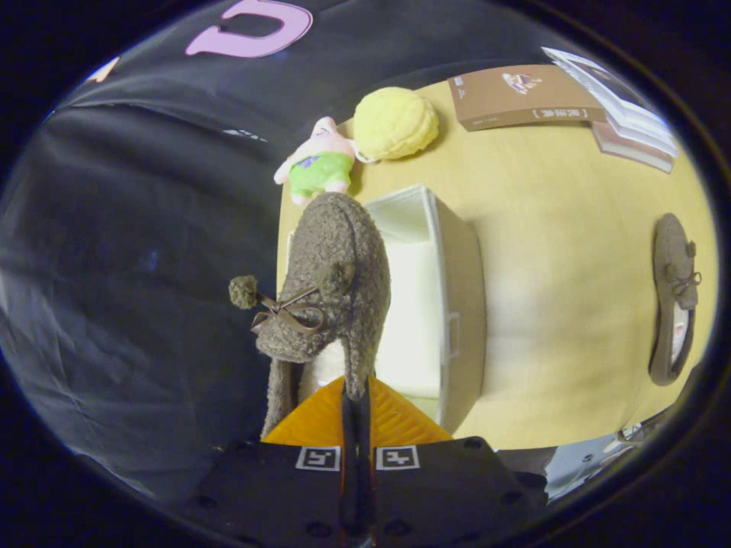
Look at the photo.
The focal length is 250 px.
estimated depth of pixel (494, 403) - 27.6 centimetres
estimated depth of pixel (221, 371) - 58.7 centimetres
estimated depth of the open white storage box at pixel (453, 304) - 19.0 centimetres
estimated depth of the yellow knitted ball at pixel (394, 123) - 33.3 centimetres
estimated depth of pixel (549, 257) - 26.3 centimetres
estimated depth of pixel (470, 365) - 22.8 centimetres
pixel (561, 307) distance from lens - 24.5 centimetres
straight-line distance the open white storage box at pixel (453, 304) to the yellow knitted ball at pixel (394, 123) - 33.8 centimetres
